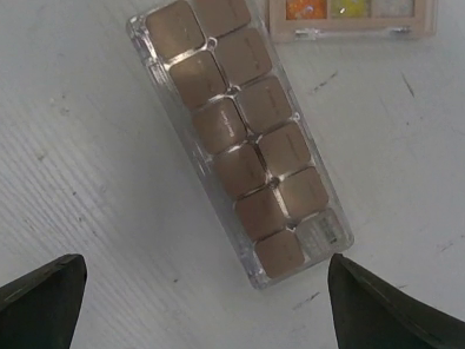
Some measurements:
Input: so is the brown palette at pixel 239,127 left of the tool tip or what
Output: Nope
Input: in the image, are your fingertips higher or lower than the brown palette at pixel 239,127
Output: Lower
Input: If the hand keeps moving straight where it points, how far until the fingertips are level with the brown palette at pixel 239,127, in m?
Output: 0.069
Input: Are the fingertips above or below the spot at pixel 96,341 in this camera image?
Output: Above
